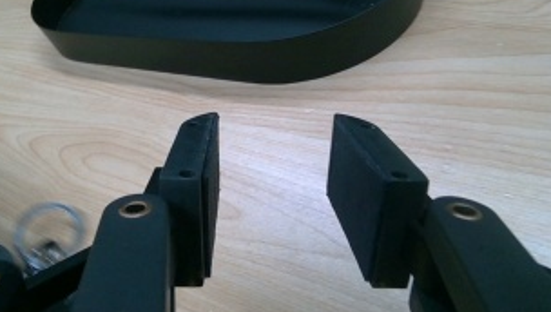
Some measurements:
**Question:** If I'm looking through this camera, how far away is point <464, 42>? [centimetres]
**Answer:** It's 20.1 centimetres away.

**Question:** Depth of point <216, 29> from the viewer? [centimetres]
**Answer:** It's 25.4 centimetres away.

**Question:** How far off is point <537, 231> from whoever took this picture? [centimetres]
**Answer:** Roughly 14.2 centimetres from the viewpoint.

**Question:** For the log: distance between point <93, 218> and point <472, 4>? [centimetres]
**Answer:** Roughly 22.6 centimetres in a straight line.

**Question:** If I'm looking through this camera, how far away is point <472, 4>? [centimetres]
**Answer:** I'd estimate 21.6 centimetres.

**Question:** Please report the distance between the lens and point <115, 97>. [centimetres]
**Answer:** Close to 24.0 centimetres.

